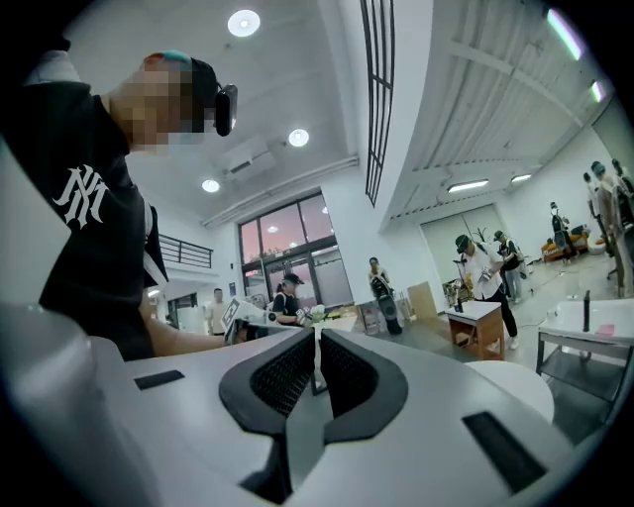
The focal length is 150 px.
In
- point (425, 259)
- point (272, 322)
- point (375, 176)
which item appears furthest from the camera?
point (425, 259)

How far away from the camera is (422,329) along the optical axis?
2.497m

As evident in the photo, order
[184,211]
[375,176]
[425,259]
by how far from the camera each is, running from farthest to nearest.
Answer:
[184,211] → [425,259] → [375,176]

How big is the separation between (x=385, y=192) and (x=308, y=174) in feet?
9.062

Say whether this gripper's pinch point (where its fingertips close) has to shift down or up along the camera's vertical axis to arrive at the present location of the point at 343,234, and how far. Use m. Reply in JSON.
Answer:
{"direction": "up", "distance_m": 0.685}

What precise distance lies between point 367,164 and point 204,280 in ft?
20.843

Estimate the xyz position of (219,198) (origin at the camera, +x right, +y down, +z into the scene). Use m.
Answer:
(-3.536, -2.094, 4.615)

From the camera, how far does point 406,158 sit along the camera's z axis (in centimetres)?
143.7

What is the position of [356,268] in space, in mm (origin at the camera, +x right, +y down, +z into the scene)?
(991, 312, 3885)

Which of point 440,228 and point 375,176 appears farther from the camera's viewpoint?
point 440,228

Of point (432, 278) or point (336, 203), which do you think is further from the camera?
point (336, 203)

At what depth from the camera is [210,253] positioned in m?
5.015

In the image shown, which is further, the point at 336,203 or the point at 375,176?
the point at 336,203

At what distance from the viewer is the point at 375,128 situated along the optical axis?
1.971 m

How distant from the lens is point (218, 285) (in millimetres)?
4847

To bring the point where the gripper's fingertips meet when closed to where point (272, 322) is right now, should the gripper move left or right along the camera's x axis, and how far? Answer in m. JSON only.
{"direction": "left", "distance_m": 0.085}

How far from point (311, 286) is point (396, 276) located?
2.329 metres

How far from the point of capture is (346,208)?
4166mm

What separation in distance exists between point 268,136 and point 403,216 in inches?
164.71

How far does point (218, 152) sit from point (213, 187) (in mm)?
1195

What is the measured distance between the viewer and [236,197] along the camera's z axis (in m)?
4.759

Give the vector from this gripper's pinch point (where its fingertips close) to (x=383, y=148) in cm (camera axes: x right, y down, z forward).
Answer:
(111.4, -190.3, 199.9)

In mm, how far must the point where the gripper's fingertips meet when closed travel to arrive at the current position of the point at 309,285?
4261

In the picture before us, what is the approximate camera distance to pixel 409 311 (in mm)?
3279

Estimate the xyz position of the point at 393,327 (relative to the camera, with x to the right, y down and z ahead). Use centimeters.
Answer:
(160.6, 150.0, 285.1)

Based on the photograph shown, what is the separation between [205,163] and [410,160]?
191.89 inches

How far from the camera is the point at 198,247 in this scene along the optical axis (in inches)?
178.69
